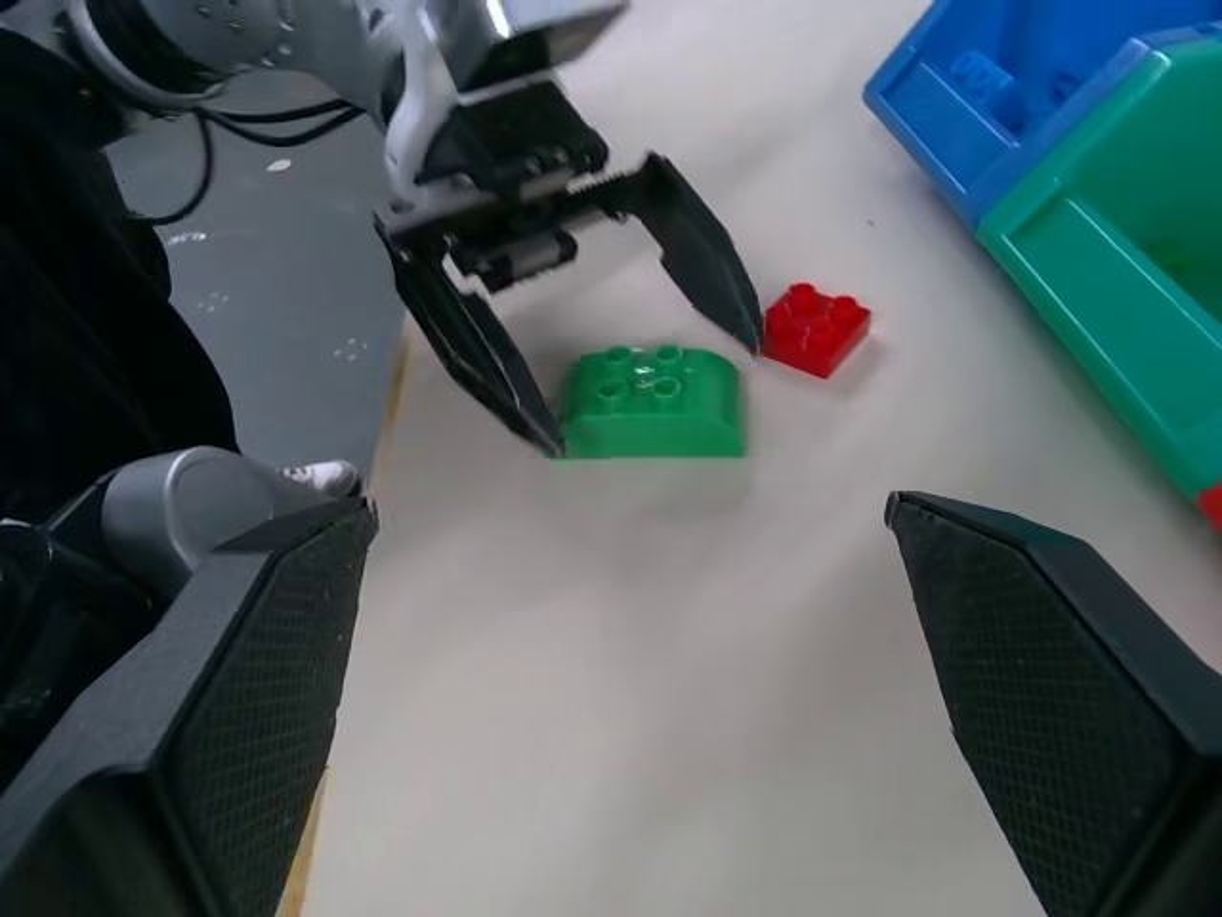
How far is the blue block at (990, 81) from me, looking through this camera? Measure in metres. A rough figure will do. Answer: 0.26 metres
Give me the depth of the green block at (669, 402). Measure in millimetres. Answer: 230 millimetres
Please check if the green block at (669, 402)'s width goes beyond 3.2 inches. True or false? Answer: false
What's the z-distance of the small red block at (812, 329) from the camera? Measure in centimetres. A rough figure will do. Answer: 25 centimetres
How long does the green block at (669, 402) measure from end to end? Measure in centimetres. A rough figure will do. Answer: 6 centimetres
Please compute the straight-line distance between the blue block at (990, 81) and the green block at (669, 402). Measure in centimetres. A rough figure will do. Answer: 17 centimetres
